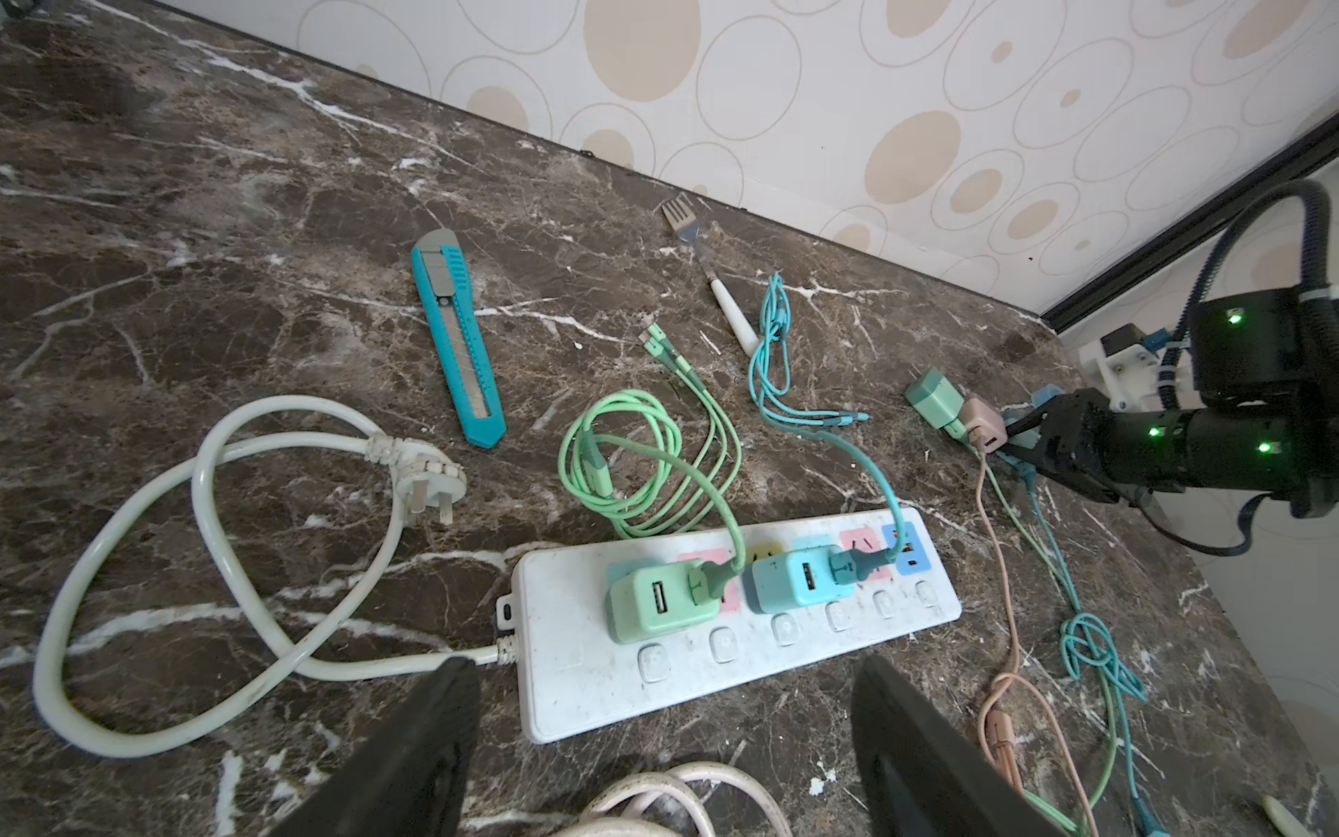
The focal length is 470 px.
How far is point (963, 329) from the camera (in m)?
0.603
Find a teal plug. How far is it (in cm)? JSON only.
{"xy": [932, 393], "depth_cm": 45.7}
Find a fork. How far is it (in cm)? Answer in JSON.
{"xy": [676, 210], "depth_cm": 45.7}
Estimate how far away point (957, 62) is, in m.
0.464
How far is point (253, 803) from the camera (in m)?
0.181
